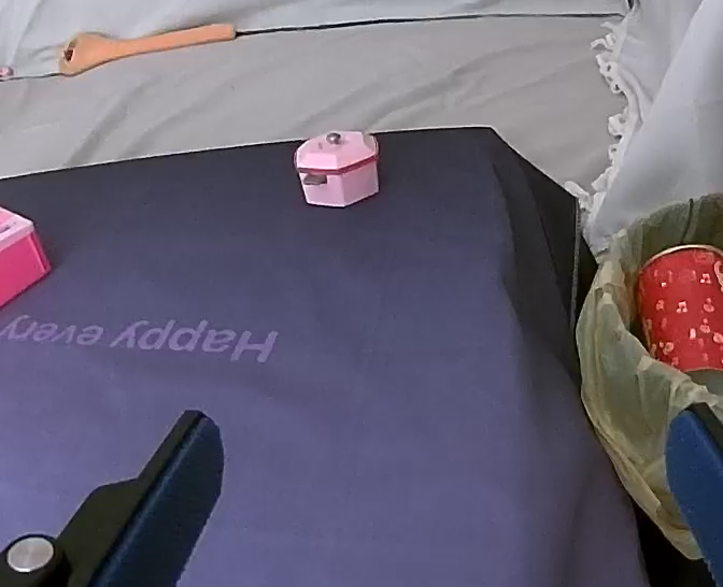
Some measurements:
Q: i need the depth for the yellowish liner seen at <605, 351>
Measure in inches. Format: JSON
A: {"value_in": 13.6}
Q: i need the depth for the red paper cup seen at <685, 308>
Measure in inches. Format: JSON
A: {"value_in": 13.7}
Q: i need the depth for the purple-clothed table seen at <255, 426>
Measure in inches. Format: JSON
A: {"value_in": 12.6}
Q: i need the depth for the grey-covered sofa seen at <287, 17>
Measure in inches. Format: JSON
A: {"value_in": 43.0}
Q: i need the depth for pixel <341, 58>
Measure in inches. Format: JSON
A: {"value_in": 34.3}
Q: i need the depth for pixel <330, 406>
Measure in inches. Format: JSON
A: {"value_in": 12.8}
